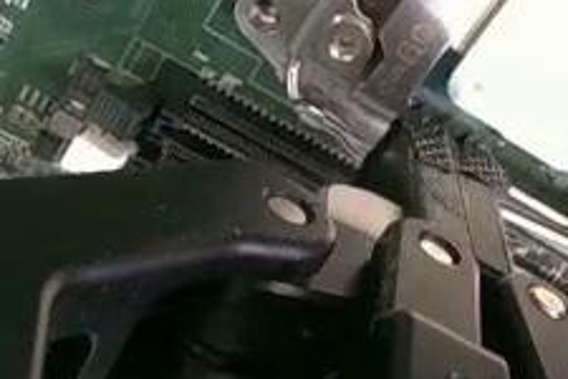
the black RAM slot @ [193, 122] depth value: 16.3 centimetres.
